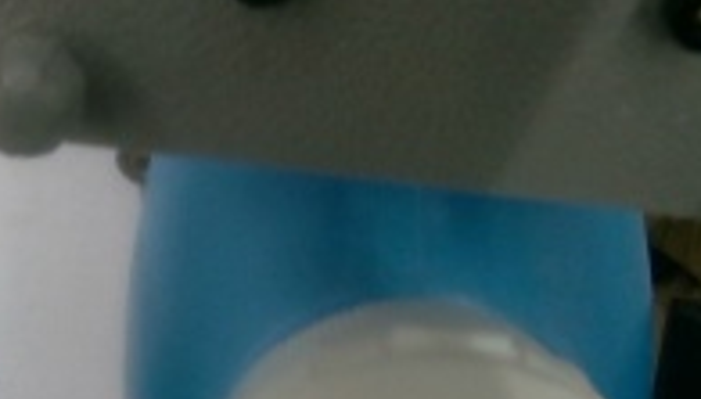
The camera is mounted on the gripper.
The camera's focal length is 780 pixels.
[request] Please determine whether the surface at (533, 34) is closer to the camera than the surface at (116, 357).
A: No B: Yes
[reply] B
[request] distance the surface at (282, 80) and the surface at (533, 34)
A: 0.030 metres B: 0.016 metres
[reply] B
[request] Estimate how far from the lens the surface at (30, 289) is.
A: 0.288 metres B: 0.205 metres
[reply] A
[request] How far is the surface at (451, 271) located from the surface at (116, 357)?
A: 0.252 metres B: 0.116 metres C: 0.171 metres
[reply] A
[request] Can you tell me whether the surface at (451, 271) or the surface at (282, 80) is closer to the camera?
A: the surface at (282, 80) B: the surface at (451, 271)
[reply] A
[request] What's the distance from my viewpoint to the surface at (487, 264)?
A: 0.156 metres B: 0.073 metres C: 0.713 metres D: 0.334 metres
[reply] B
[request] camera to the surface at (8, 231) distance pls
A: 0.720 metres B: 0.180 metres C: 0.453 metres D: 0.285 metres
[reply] D
